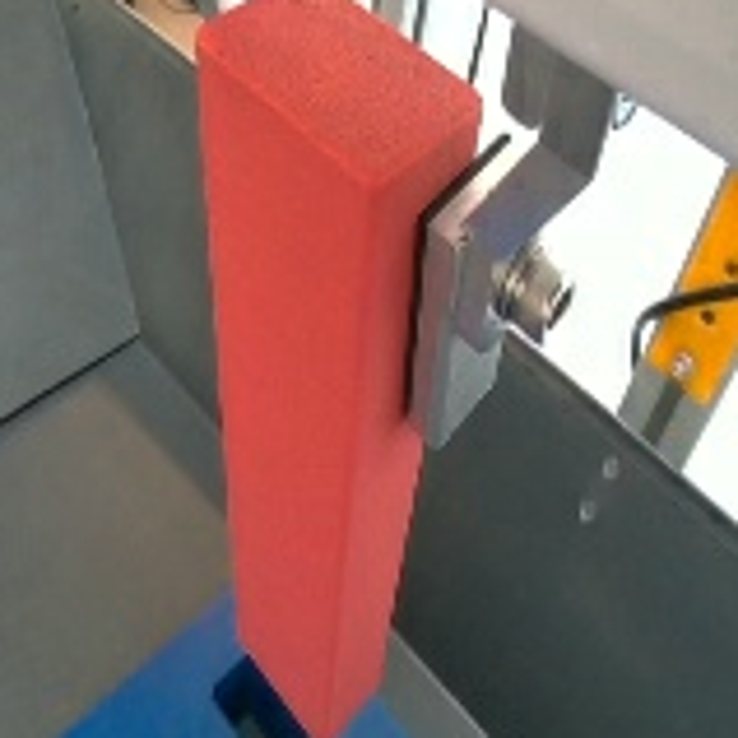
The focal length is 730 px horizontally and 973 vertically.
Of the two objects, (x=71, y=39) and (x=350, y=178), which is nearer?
(x=350, y=178)

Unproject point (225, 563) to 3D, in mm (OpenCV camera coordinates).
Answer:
(-85, 86, 417)

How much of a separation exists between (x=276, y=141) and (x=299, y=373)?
3.7 centimetres

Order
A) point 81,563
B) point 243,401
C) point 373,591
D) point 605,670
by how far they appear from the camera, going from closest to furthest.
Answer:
point 243,401 < point 373,591 < point 605,670 < point 81,563

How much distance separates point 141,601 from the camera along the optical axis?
1.286ft

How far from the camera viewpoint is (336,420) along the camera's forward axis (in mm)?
138

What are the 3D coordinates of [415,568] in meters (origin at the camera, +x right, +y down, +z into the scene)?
(0.026, 0.084, 0.401)

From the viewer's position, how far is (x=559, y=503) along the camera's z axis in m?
0.349

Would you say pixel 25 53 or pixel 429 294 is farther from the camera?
pixel 25 53

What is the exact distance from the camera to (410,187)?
11.2cm

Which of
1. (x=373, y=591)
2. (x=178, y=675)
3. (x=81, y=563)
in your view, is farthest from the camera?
(x=81, y=563)

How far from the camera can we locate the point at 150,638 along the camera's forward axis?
38.1cm

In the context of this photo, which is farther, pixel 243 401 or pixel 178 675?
pixel 178 675

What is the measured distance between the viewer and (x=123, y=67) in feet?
1.542

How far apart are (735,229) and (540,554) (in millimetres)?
138

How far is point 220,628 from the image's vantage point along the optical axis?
0.338 meters

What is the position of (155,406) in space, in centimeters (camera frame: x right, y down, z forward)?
(-14.3, 1.9, 47.6)

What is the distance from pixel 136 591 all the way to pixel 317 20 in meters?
0.328

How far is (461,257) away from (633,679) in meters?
0.281

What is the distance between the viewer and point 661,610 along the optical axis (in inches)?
12.92

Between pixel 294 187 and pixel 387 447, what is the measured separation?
5.0 centimetres

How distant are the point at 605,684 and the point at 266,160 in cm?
29.9

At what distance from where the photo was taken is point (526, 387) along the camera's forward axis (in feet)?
1.148
